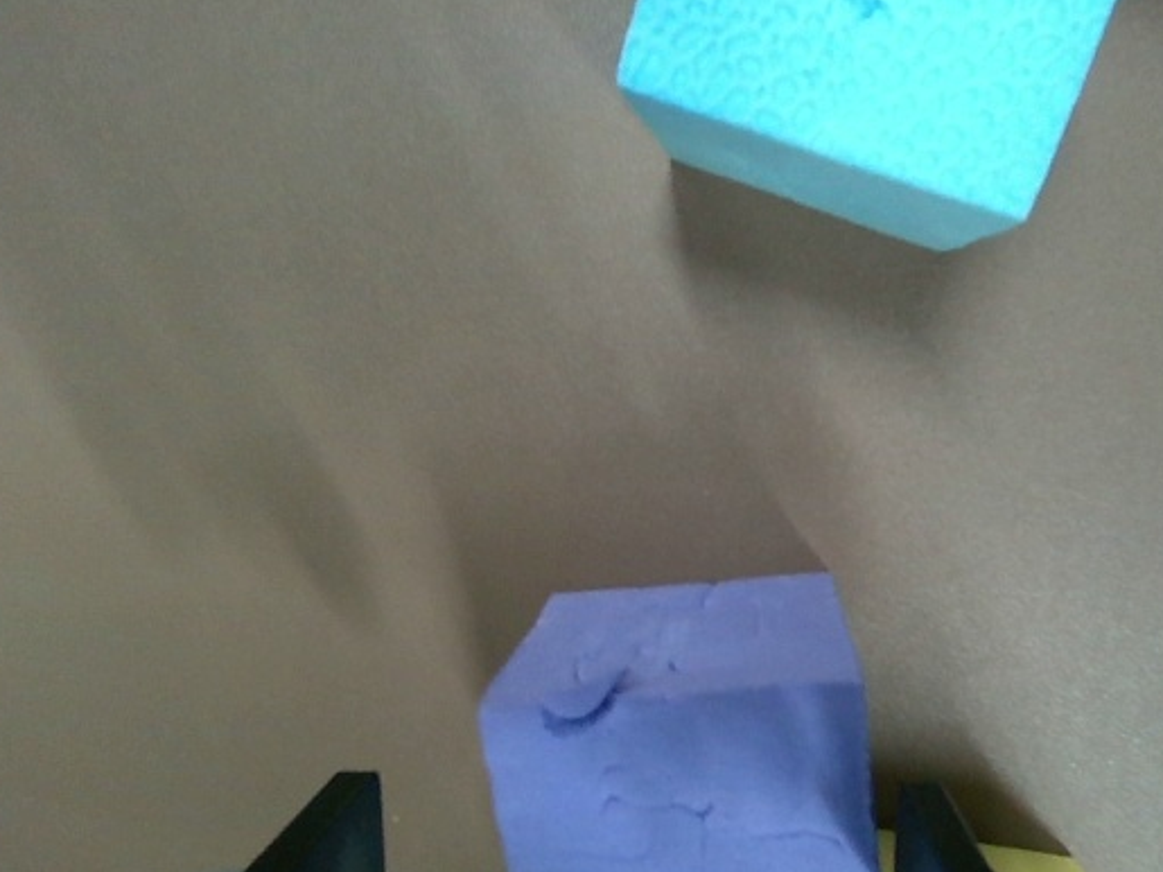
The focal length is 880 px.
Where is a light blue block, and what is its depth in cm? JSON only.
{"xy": [884, 66], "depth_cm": 11.4}
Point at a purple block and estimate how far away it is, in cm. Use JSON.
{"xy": [692, 812], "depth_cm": 13.7}
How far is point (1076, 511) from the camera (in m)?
0.185
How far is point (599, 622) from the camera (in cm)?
17.4
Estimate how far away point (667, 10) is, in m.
0.114
